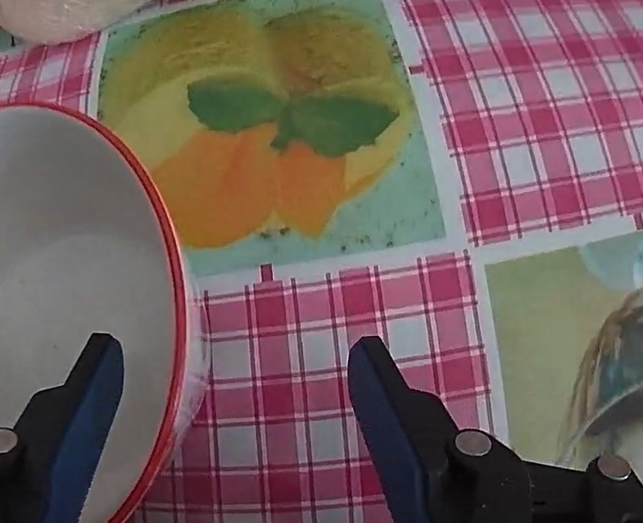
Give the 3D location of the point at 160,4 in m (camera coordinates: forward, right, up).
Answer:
(0.180, -0.063, 0.106)

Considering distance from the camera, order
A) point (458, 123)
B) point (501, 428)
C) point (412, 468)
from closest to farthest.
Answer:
point (412, 468), point (501, 428), point (458, 123)

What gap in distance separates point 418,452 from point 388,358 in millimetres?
28

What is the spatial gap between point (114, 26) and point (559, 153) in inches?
7.00

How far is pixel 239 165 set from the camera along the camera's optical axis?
0.158 metres

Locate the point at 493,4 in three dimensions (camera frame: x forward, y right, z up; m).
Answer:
(0.165, 0.069, 0.093)

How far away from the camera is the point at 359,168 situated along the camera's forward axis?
15.3cm

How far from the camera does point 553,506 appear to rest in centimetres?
7.3

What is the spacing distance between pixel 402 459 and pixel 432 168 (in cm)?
9.3

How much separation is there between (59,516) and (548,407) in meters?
0.126

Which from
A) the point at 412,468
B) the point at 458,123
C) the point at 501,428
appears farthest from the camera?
the point at 458,123

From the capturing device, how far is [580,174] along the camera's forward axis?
146 millimetres

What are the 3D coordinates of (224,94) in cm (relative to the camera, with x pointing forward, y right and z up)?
(16.4, -3.2, 5.7)

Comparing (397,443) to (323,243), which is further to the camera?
(323,243)

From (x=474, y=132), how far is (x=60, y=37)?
167 mm

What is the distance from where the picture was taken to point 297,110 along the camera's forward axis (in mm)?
160

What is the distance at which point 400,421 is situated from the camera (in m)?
0.089

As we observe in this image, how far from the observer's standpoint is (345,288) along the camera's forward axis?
0.147 meters

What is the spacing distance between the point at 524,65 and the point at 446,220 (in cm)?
6.4

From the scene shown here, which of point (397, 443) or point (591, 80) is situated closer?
point (397, 443)

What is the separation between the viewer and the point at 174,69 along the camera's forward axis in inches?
6.66

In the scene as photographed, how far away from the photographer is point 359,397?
0.111m

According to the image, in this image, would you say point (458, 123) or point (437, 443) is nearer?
point (437, 443)
